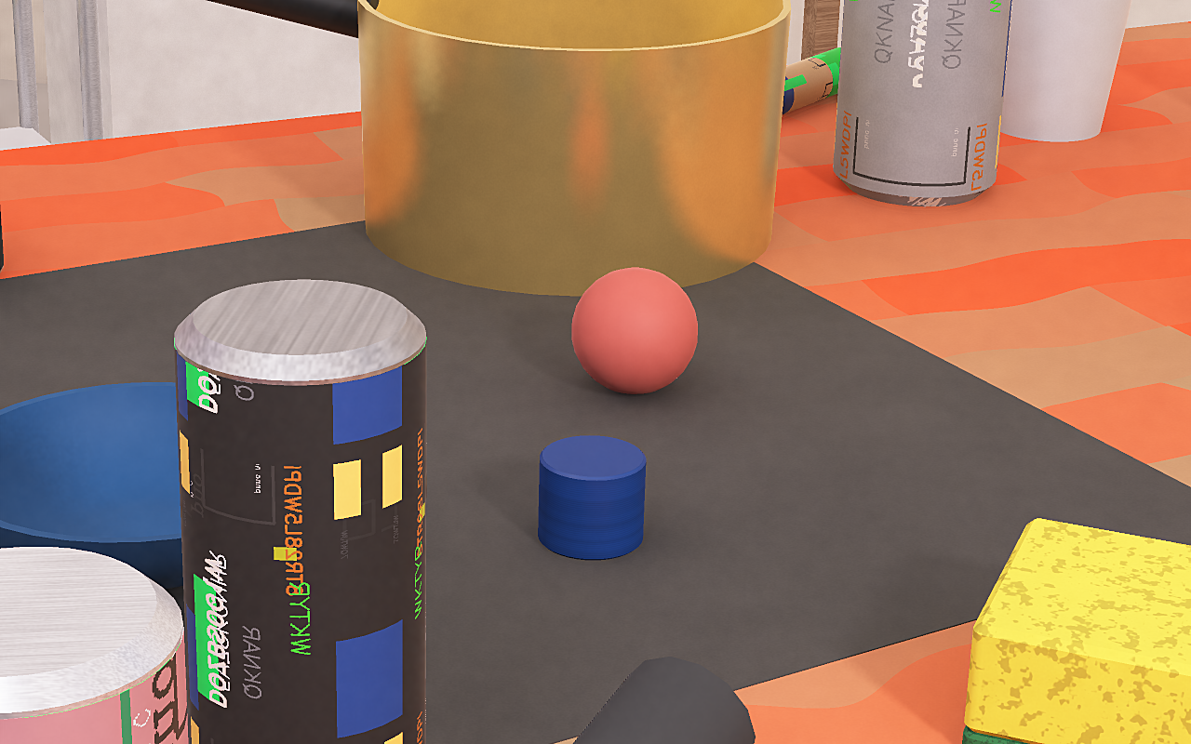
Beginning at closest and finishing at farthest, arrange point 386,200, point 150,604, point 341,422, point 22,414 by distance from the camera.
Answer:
1. point 150,604
2. point 341,422
3. point 22,414
4. point 386,200

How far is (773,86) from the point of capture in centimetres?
93.9

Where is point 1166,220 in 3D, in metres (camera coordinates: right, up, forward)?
(0.239, 0.063, 1.025)

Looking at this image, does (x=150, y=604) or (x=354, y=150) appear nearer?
(x=150, y=604)

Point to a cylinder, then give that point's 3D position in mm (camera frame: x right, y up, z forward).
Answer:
[591, 498], at (-1, -36, 705)

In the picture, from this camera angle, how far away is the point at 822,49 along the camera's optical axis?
3.07m

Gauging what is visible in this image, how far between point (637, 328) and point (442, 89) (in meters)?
0.15

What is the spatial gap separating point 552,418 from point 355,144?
0.32 meters

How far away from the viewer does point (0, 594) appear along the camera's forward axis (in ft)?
1.30

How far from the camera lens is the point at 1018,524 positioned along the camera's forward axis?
0.74 meters

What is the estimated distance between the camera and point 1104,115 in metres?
1.14

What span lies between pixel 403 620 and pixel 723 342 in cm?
36.7

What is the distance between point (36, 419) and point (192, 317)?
9.32 inches

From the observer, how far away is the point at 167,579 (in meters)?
0.67

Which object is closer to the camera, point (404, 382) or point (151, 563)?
point (404, 382)

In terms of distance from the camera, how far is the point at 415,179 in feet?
3.04

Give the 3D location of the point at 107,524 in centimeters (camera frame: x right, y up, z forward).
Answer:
(-14.3, -4.5, 71.7)

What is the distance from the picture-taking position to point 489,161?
90.3cm
